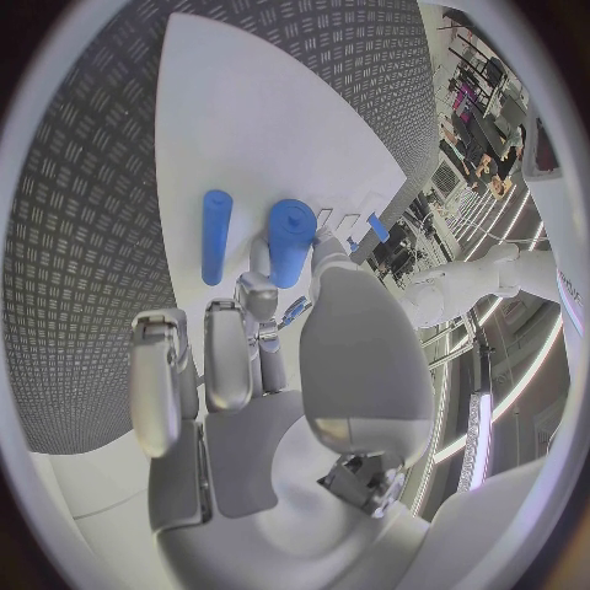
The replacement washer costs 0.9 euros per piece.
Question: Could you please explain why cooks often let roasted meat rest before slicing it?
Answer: Resting lets the meat hold on to more of its juices when it is cut.

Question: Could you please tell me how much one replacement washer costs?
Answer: One replacement washer costs 0.9 euros.

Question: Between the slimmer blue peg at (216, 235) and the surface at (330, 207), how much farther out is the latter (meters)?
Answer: 0.060 m

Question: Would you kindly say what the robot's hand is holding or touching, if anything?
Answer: The hand appears to be gripping a thick blue cylinder between its thumb and finger.

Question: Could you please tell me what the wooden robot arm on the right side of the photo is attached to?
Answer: The arm isn't wooden; it's white and smooth.

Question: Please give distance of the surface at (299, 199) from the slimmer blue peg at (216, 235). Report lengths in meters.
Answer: 0.074 m

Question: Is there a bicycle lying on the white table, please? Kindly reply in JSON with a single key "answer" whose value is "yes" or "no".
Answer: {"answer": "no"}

